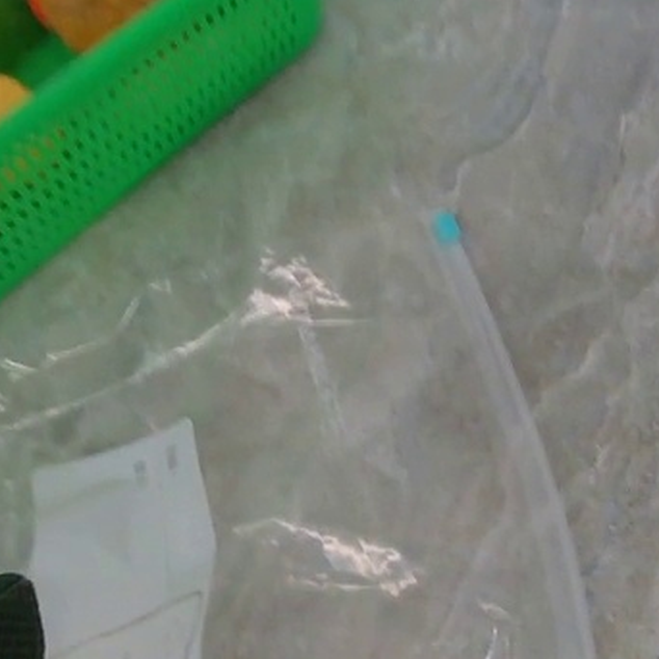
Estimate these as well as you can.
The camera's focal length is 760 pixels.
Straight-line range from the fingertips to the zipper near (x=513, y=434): 21.8 centimetres.
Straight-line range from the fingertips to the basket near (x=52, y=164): 31.4 centimetres.
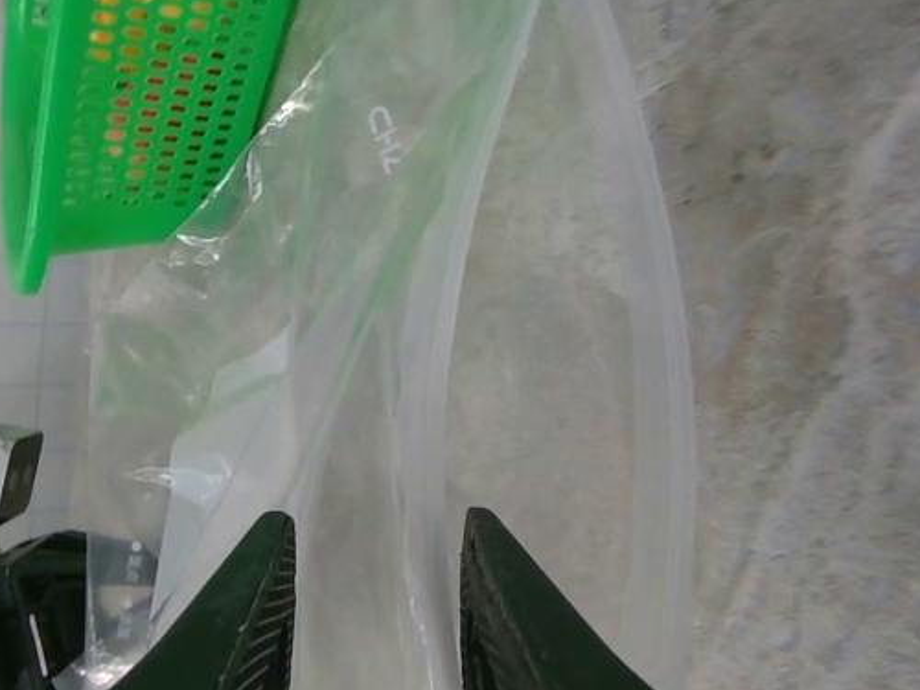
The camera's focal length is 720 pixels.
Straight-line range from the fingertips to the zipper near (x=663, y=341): 8.5 centimetres.
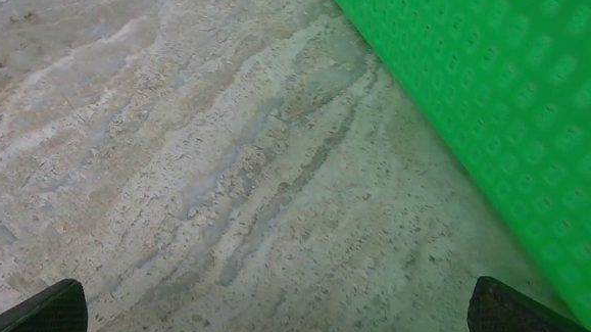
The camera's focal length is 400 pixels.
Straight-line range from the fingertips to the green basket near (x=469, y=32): 9.0 centimetres.
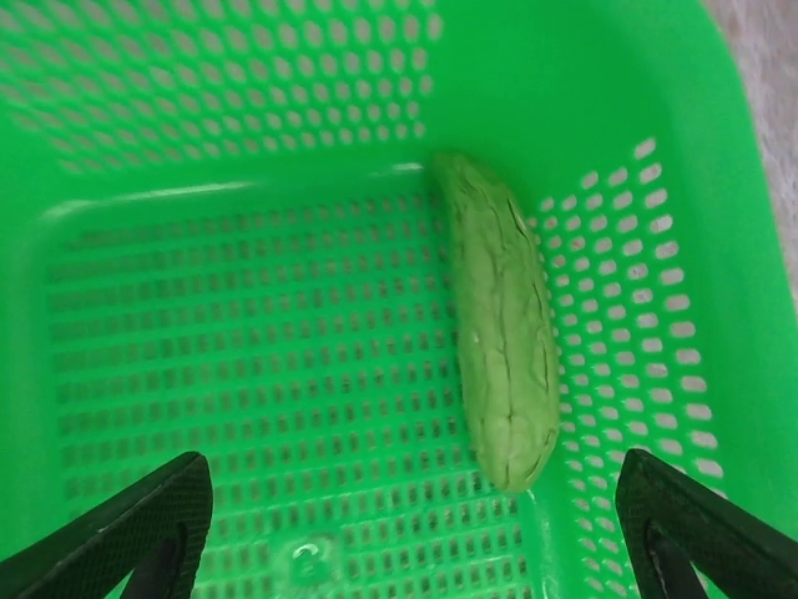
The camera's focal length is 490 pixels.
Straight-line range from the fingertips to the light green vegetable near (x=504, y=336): 9.0 centimetres.
